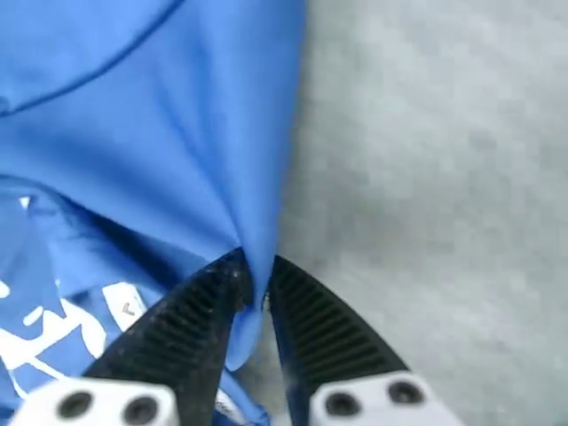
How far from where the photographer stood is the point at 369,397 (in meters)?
0.074

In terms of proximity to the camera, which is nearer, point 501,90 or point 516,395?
point 501,90

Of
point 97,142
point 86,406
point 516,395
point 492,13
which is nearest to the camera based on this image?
point 86,406

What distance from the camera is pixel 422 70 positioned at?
108 millimetres

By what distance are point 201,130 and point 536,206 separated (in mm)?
107

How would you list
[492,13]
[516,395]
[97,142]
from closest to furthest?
[492,13] → [97,142] → [516,395]

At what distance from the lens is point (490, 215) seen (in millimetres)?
131

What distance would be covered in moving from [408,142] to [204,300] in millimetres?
74

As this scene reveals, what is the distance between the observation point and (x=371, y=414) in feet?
0.233

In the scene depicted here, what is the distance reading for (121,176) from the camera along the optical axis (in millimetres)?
127

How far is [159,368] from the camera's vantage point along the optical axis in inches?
3.29

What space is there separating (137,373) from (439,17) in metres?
0.108

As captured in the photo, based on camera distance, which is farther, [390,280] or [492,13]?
[390,280]

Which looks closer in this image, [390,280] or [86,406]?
[86,406]

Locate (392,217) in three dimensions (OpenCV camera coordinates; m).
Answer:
(0.038, 0.003, 0.134)

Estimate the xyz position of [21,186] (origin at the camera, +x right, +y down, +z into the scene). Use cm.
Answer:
(-8.3, -0.7, 13.0)

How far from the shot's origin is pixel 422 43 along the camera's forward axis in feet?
0.344

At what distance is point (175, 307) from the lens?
0.101 metres

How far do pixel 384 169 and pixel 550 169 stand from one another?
0.049 meters

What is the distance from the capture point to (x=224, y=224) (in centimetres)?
13.2

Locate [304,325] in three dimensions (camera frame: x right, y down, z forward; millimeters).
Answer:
(6, 29, 99)

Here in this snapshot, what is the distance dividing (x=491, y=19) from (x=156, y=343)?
0.366 ft

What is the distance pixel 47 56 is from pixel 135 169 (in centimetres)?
3.8
